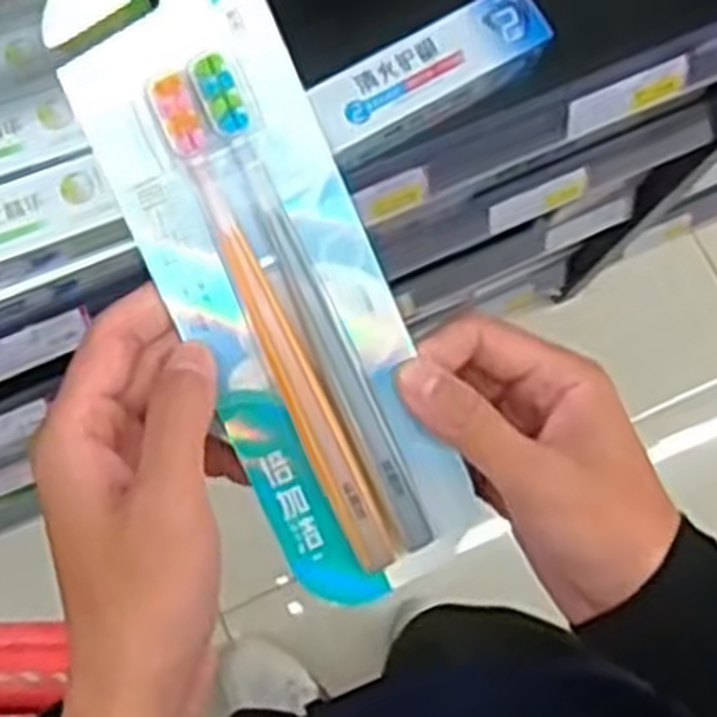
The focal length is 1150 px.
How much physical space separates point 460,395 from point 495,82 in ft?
1.344

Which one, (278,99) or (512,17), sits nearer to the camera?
(278,99)

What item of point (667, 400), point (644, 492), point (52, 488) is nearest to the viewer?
point (52, 488)

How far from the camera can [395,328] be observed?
15.82 inches

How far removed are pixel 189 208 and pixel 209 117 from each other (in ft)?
0.105

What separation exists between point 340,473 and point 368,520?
0.019 metres

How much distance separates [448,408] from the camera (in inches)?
15.76

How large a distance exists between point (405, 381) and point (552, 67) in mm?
604

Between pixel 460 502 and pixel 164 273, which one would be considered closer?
pixel 164 273

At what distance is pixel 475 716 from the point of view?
56.1 centimetres

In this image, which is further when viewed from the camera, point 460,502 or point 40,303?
point 40,303

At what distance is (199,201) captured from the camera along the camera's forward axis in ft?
1.227

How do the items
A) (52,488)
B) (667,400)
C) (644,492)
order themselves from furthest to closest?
(667,400)
(644,492)
(52,488)

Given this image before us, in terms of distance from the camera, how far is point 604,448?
0.402 m

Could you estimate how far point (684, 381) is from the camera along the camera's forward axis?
1.655 metres

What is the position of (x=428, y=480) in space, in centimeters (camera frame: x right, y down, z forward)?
(2.4, 4.3, 42.0)

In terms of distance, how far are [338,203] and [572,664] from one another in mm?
321

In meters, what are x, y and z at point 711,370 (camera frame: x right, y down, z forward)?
(0.482, 0.012, 1.636)

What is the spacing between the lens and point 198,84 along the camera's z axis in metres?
0.355

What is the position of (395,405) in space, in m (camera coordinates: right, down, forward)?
(0.012, 0.016, 0.405)

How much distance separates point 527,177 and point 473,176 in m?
0.053

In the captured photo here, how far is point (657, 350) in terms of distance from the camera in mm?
1664

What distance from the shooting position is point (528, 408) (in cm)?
42.5
